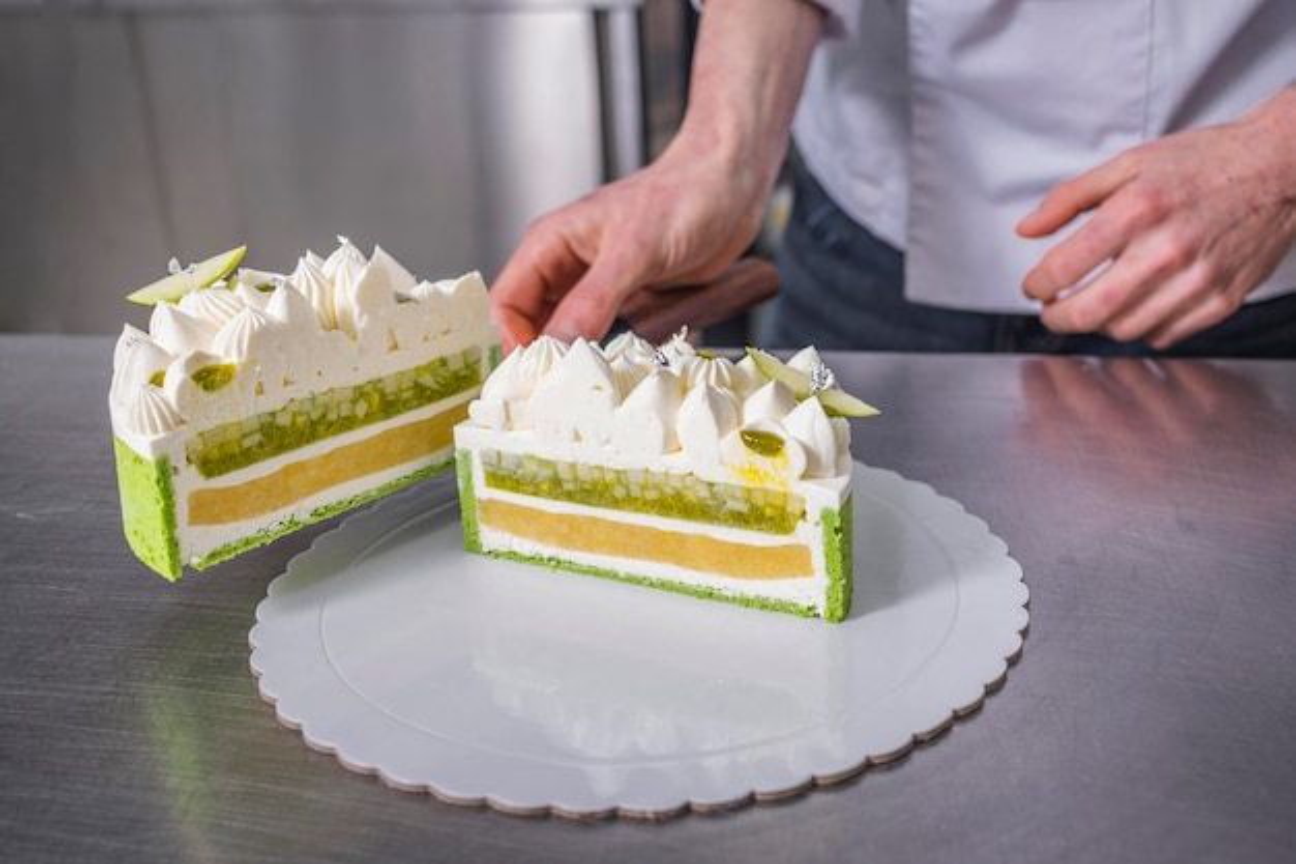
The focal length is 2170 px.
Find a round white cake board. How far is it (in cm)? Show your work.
Pixel: (628, 664)
Endpoints: (255, 670), (1019, 645)
Size in the image = sqrt((1019 - 255)**2 + (670 - 645)**2) = 764 px
Physical size ~ 29.6 cm
Depth = focal length * physical size / size in the image = 2170 * 29.6 / 764 = 84.1 cm
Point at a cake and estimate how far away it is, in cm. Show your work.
Pixel: (667, 471)
Endpoints: (456, 434), (849, 500)
Size in the image = sqrt((849 - 456)**2 + (500 - 434)**2) = 399 px
Physical size ~ 16.4 cm
Depth = focal length * physical size / size in the image = 2170 * 16.4 / 399 = 89.2 cm
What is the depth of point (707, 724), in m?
0.803
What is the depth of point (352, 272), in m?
0.936
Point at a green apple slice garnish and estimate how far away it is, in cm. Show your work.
Pixel: (808, 388)
Endpoints: (748, 355), (872, 415)
Size in the image = sqrt((872 - 748)**2 + (415 - 355)**2) = 138 px
Physical size ~ 5.7 cm
Depth = focal length * physical size / size in the image = 2170 * 5.7 / 138 = 89.6 cm
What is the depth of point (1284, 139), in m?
1.075
